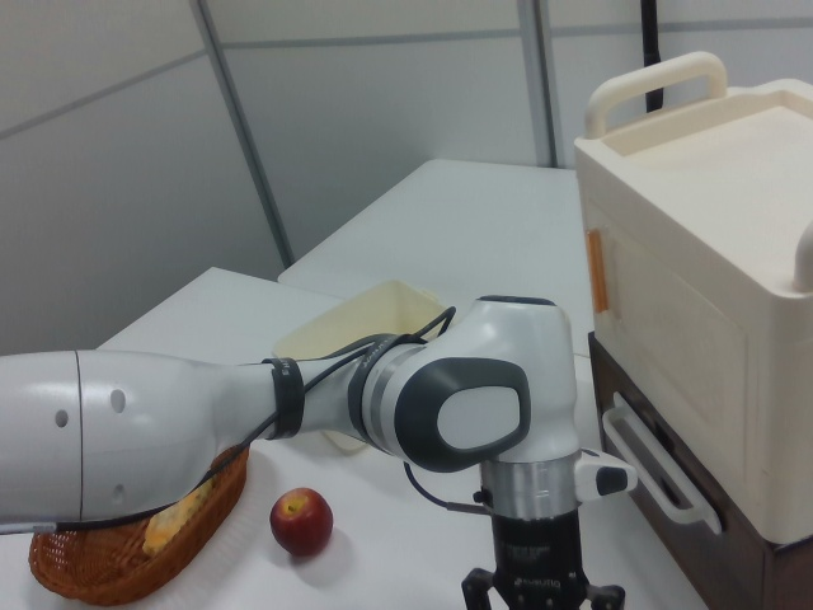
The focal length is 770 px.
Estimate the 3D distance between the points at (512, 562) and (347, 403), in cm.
19.1
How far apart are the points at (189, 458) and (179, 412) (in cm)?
3.1
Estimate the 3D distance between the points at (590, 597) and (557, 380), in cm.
19.3
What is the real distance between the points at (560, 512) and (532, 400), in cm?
9.7
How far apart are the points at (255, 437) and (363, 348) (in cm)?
11.8
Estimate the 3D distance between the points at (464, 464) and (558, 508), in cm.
9.9
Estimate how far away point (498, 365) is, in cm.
59.0
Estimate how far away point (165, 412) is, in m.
0.474
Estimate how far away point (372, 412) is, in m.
0.601
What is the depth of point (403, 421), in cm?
56.5
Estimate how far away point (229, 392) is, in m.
0.583
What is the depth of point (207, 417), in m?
0.507
